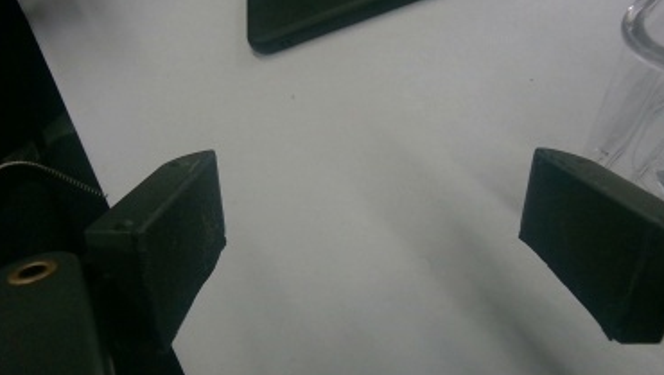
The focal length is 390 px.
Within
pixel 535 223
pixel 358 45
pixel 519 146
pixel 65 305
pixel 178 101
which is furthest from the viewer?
pixel 178 101

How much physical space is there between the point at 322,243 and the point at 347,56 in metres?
0.099

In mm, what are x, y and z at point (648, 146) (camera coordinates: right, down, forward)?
(110, -14, 130)

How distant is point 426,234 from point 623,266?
3.24 inches

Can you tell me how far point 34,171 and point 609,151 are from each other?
11.82 inches

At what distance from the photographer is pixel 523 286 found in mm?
130

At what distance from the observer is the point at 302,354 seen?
148mm

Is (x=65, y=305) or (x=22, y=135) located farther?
(x=22, y=135)

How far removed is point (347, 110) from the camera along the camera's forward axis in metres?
0.186

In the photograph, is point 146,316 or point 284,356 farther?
point 284,356

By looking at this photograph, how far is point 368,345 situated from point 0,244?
232 millimetres

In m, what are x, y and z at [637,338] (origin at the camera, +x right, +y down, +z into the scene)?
(0.056, 0.028, 0.070)

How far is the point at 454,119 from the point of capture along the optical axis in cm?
16.4

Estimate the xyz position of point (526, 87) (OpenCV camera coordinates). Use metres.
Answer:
(0.081, -0.042, 0.158)

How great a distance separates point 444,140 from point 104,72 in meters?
0.240

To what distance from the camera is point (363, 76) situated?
0.192 metres

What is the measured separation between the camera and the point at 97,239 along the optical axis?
69 mm

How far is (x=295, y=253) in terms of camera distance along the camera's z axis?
0.166m

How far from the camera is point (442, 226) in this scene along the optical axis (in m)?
0.148

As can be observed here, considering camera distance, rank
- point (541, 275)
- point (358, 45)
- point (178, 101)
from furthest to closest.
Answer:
point (178, 101)
point (358, 45)
point (541, 275)

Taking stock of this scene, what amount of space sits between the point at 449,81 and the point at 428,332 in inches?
4.20

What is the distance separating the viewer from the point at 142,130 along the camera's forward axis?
0.234 metres

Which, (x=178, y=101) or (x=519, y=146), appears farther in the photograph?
(x=178, y=101)
